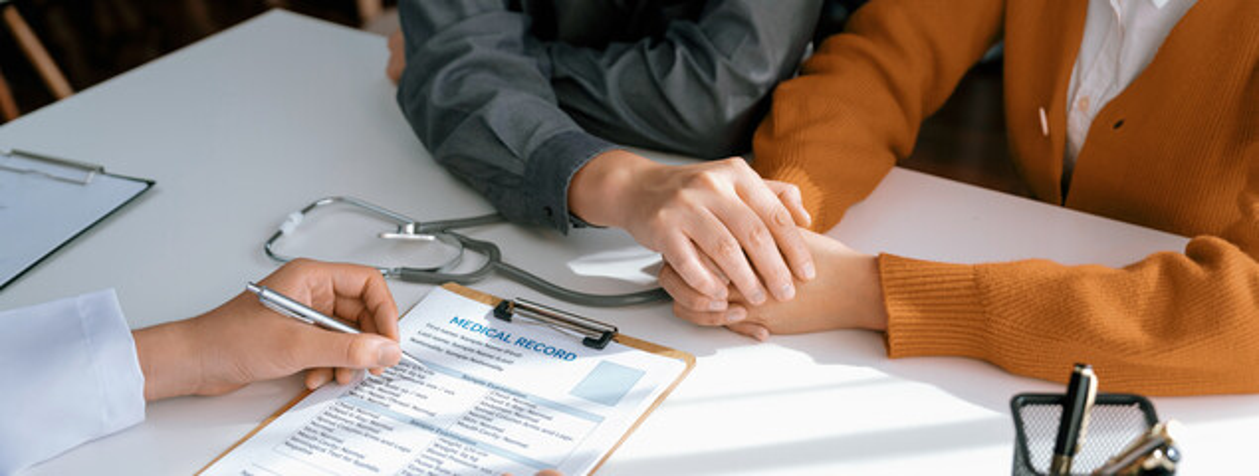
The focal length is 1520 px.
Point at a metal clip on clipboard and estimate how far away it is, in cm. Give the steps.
Pixel: (558, 320)
Edges: (494, 306), (615, 336)
Apparent span = sqrt((615 - 494)^2 + (336 - 306)^2) = 125 px
True span ≈ 8.3 cm
Depth = focal length * true span / apparent span = 1520 * 8.3 / 125 = 100.9 cm
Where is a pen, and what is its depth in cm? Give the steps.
Pixel: (308, 314)
Edges: (244, 286), (425, 365)
Apparent span = sqrt((425 - 244)^2 + (365 - 286)^2) = 197 px
True span ≈ 12.5 cm
Depth = focal length * true span / apparent span = 1520 * 12.5 / 197 = 96.4 cm
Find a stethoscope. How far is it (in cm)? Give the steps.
Pixel: (457, 244)
Edges: (290, 217), (663, 300)
Apparent span = sqrt((663 - 290)^2 + (300 - 217)^2) = 382 px
True span ≈ 28.1 cm
Depth = focal length * true span / apparent span = 1520 * 28.1 / 382 = 111.8 cm
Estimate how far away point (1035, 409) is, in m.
0.787
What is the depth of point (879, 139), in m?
1.208
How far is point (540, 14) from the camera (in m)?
1.353
